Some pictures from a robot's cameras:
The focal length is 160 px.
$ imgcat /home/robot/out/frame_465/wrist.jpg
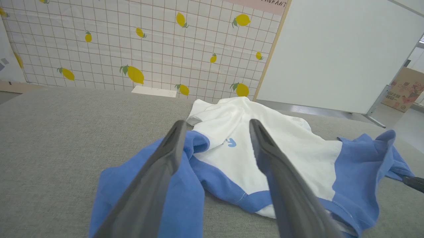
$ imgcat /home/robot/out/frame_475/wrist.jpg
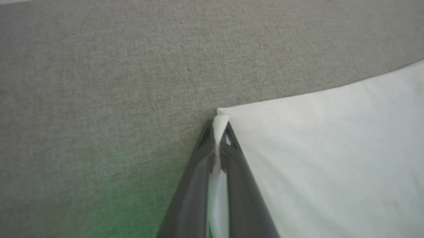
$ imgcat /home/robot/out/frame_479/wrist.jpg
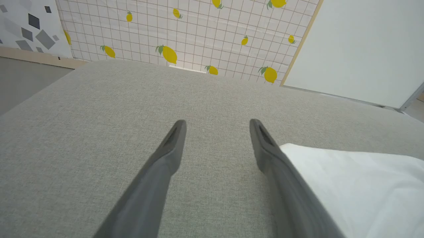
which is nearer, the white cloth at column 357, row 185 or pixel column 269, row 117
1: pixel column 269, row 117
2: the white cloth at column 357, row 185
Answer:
2: the white cloth at column 357, row 185
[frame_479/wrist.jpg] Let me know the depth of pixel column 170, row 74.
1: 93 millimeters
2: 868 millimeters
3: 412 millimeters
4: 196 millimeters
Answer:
3: 412 millimeters
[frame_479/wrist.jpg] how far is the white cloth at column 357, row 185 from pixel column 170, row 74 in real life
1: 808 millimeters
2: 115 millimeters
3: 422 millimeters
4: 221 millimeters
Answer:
3: 422 millimeters
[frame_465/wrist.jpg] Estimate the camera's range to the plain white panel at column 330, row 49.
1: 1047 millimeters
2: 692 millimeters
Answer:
1: 1047 millimeters
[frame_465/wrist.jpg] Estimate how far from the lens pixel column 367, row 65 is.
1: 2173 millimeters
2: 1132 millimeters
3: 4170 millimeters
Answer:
2: 1132 millimeters
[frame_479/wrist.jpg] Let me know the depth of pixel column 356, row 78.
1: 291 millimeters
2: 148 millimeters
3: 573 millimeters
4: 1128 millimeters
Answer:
4: 1128 millimeters
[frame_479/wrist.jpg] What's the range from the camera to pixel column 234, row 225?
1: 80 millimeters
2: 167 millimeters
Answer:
2: 167 millimeters
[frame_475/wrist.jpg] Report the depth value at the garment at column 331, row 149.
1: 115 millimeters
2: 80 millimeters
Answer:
1: 115 millimeters
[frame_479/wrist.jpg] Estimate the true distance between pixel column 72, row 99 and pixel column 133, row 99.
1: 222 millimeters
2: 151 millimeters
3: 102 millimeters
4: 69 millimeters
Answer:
3: 102 millimeters
